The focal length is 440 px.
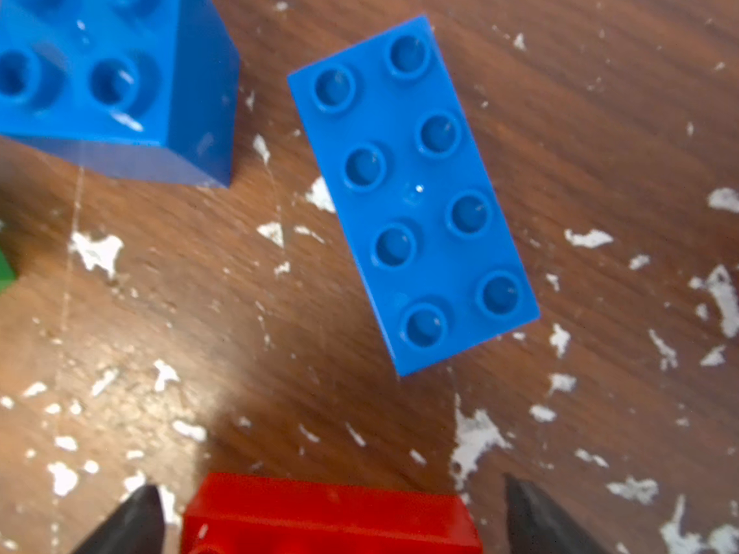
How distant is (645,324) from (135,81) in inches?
4.79

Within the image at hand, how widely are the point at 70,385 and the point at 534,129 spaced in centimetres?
13.2

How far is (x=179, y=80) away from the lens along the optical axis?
70 mm

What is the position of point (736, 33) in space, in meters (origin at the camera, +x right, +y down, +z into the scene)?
(0.088, -0.056, 0.115)

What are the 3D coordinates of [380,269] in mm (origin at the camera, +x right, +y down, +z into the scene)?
(2, -1, 90)

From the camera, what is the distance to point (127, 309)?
106 mm

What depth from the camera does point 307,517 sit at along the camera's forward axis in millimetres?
90

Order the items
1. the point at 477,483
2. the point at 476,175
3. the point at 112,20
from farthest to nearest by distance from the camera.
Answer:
the point at 477,483, the point at 476,175, the point at 112,20

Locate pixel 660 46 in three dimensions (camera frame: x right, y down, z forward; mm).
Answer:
(70, -53, 114)

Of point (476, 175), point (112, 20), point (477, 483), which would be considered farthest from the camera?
point (477, 483)

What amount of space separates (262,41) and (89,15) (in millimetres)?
47

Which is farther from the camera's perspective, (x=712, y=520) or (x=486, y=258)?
(x=712, y=520)

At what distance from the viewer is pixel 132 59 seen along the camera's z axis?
0.211 feet

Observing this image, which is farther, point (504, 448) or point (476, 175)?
point (504, 448)

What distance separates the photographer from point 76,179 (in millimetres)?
104

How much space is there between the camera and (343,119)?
9.0 centimetres

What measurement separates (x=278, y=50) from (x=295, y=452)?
0.311 ft

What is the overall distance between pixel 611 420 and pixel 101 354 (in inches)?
5.03

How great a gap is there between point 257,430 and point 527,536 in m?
0.063

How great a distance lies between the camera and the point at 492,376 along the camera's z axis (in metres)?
0.113

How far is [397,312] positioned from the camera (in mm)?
90

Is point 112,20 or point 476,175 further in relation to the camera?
point 476,175

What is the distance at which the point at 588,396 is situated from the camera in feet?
0.375
